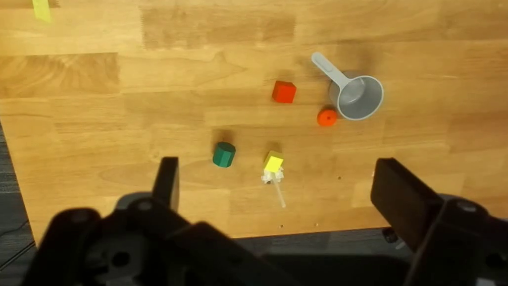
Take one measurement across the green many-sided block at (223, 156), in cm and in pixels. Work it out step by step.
Real size ≈ 4.9 cm
Opposite edges: (221, 166), (227, 142)
Size in the image = √((227 − 221)² + (166 − 142)²) = 25 px
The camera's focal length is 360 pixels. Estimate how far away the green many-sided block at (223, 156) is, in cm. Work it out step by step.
Depth = focal length × real size ÷ size in the image = 360 × 4.9 ÷ 25 = 70.6 cm
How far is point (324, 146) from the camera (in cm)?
76.9
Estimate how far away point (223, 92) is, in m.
0.692
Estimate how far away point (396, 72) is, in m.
0.709
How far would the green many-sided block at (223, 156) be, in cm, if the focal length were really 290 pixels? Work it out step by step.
Depth = focal length × real size ÷ size in the image = 290 × 4.9 ÷ 25 = 56.8 cm
